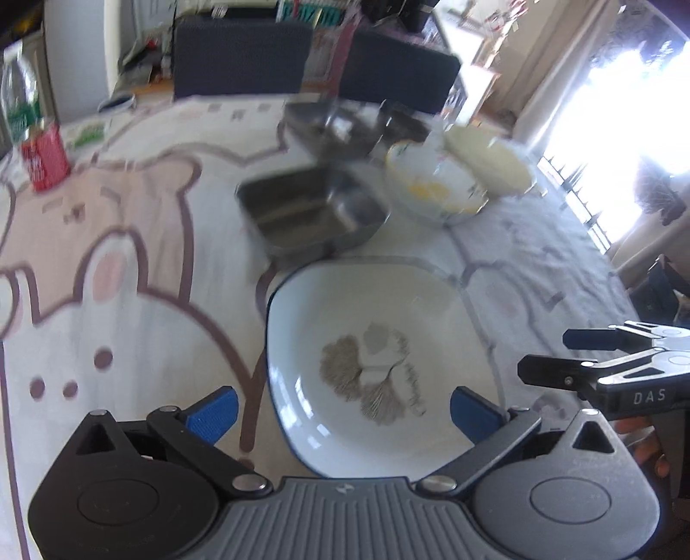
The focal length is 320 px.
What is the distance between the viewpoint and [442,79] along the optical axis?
852mm

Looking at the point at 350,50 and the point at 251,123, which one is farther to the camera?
the point at 350,50

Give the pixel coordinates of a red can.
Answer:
(43, 155)

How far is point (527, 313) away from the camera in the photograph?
1.200 feet

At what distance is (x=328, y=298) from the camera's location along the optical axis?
0.950ft

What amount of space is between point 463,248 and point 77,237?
47.0 cm

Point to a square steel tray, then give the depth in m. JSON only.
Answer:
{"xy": [311, 211], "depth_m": 0.355}

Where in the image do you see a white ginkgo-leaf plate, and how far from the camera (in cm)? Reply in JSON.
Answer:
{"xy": [380, 340], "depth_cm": 29.0}

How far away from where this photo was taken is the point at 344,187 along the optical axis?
351mm

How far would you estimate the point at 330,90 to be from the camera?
5.474 feet

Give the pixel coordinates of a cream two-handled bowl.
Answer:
[487, 163]

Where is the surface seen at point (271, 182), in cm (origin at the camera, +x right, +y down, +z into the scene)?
(-7.5, -13.8, 30.9)

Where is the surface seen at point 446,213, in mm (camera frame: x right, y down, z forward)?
(124, -123, 363)

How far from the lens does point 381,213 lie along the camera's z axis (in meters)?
0.321

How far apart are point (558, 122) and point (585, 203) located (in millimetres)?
760

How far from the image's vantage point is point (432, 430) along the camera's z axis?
25.8cm

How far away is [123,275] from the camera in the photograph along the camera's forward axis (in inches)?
10.21

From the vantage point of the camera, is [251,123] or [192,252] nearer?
[192,252]

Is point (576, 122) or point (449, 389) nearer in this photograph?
point (449, 389)

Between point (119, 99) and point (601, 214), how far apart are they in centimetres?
358.1

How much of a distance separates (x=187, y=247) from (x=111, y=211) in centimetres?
12.5
